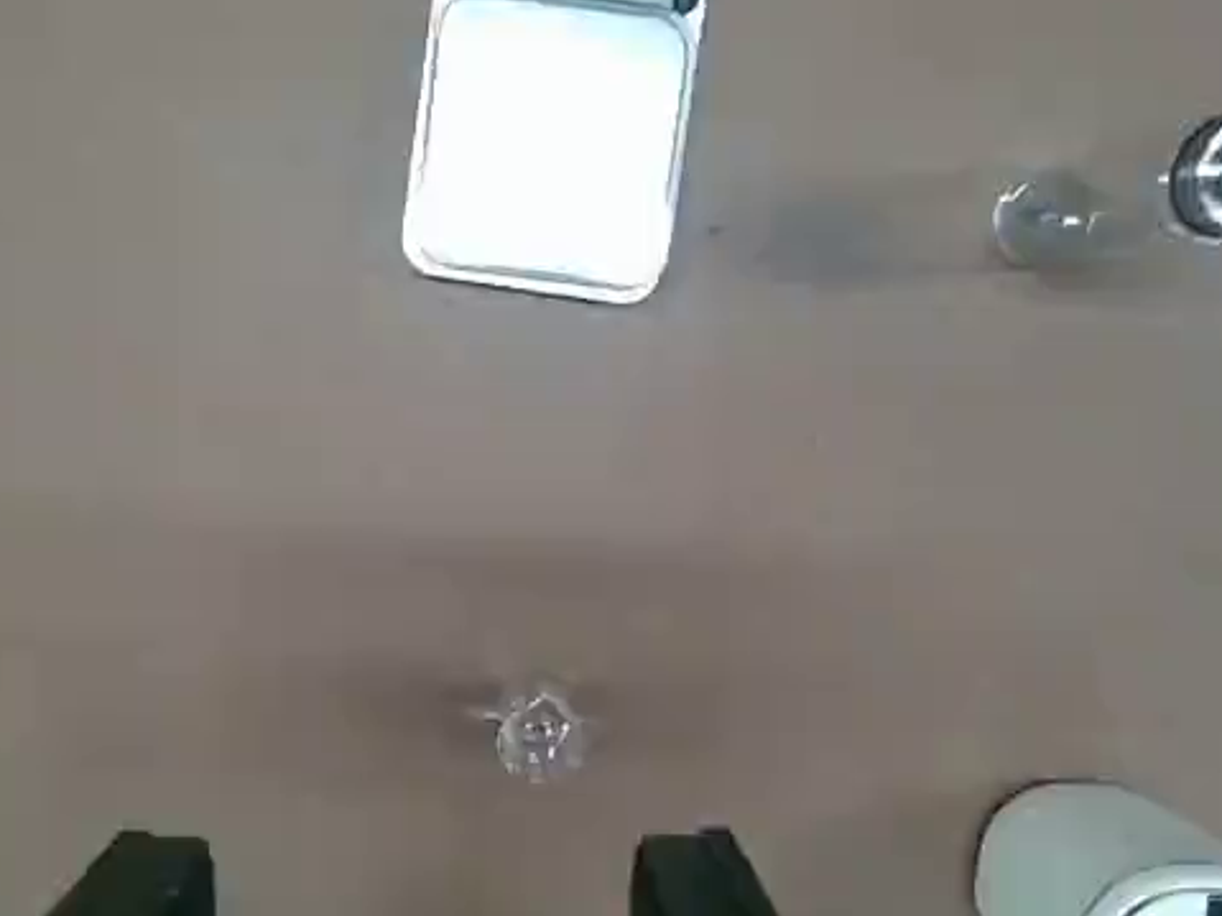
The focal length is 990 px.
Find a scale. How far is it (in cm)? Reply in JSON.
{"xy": [567, 19], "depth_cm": 52.8}
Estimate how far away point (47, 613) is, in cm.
62.2
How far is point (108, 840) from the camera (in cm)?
64.8
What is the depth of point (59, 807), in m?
0.649
